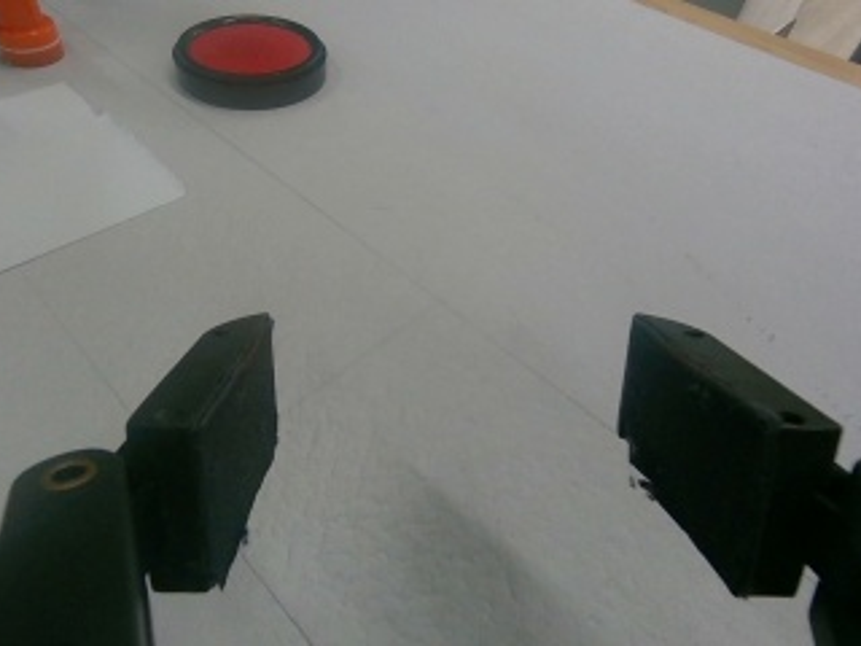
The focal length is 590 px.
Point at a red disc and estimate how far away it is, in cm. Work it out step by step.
Location: (246, 47)
Edge pixels: (189, 48), (310, 48)
Size in pixels = 310 - 189 = 121 px
Real size ≈ 5.4 cm
Distance = focal length × real size / size in pixels = 590 × 5.4 / 121 = 26.3 cm
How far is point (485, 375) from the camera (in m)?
0.168
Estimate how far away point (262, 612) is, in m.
0.122
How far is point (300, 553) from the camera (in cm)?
13.1
